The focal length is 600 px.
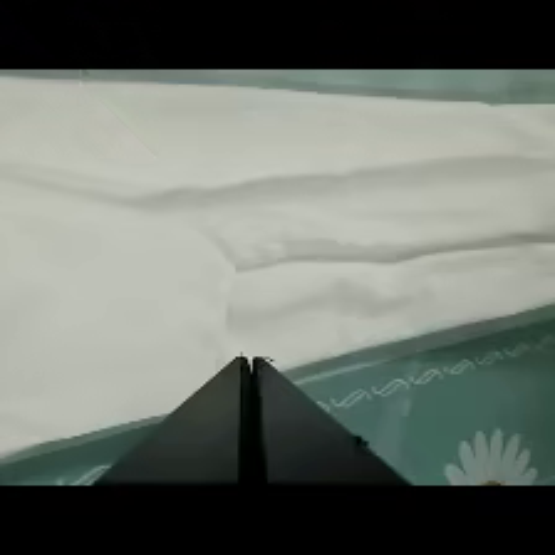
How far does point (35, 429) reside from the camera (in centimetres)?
29.9

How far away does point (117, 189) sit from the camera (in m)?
0.33

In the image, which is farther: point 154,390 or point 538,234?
point 538,234

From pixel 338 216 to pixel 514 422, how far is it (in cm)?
23.4

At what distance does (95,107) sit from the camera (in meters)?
0.32

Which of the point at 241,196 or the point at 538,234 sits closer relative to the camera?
the point at 241,196

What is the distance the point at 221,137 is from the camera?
361mm

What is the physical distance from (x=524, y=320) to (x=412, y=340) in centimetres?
12.7

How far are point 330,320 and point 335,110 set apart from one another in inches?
5.66

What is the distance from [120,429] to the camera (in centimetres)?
32.0

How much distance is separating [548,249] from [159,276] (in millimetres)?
357

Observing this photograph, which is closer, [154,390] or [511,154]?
[154,390]

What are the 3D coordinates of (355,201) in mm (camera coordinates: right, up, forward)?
(67, 59, 410)

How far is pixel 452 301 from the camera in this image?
0.45 metres

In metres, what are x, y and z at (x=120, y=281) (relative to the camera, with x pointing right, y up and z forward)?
(-0.075, 0.003, 0.324)

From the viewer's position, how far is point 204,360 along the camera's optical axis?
1.138ft

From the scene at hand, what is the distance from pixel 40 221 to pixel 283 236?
0.15m

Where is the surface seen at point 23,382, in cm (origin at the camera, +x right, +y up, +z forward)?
(-11.7, -4.8, 29.7)

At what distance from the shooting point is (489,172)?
18.95 inches

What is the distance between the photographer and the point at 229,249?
0.36 metres

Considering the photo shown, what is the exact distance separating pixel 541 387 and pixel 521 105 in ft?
0.79
